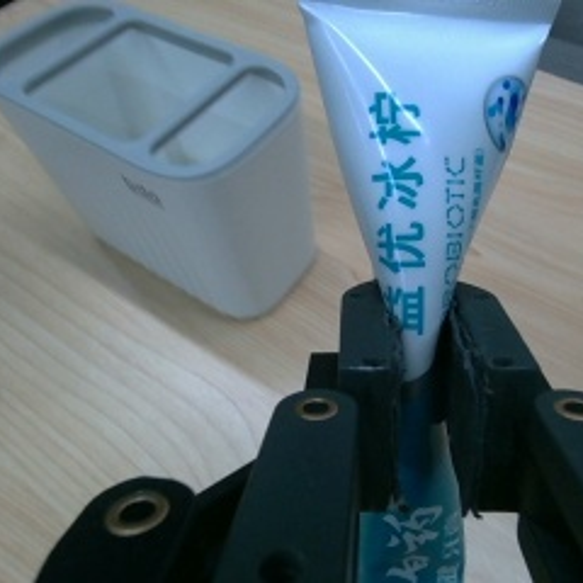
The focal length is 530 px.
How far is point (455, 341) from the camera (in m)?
0.09
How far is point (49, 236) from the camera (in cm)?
32.5
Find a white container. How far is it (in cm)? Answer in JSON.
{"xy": [180, 197], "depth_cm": 20.3}
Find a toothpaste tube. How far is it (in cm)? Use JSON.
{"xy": [423, 61], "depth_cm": 7.1}
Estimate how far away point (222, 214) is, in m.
0.21
